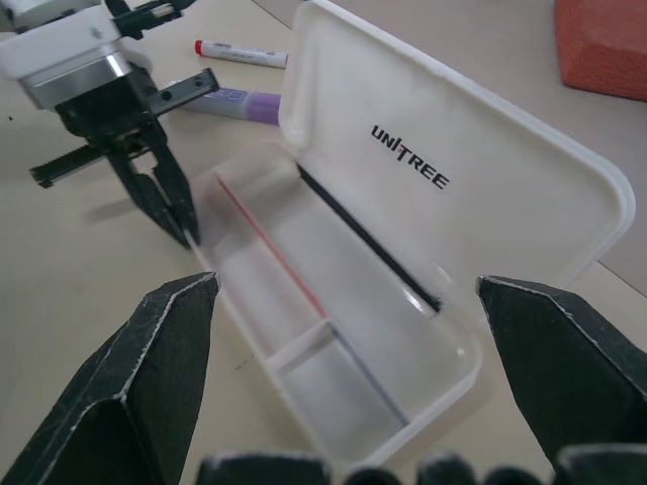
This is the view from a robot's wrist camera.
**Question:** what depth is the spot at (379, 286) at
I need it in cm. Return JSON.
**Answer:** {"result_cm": 22.1}

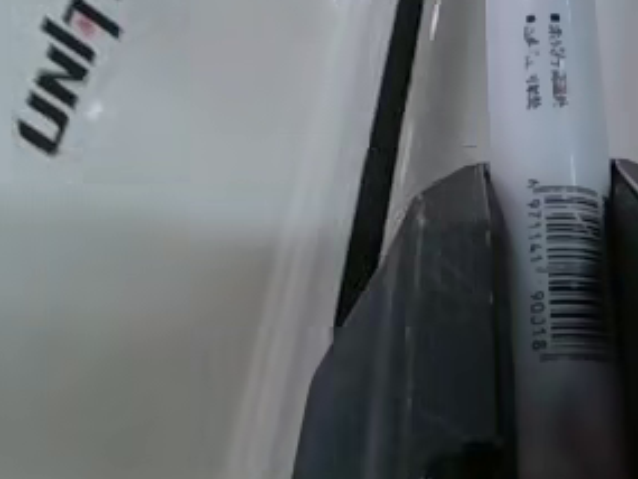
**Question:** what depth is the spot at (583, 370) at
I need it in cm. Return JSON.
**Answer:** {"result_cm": 7.9}

